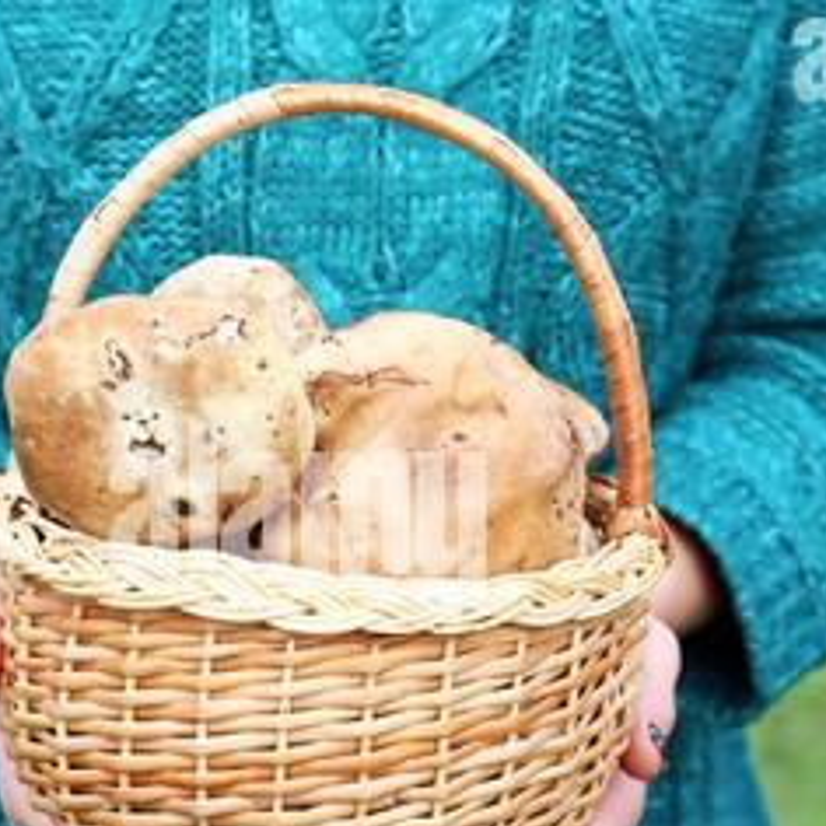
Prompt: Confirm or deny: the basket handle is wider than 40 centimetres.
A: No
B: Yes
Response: A: No

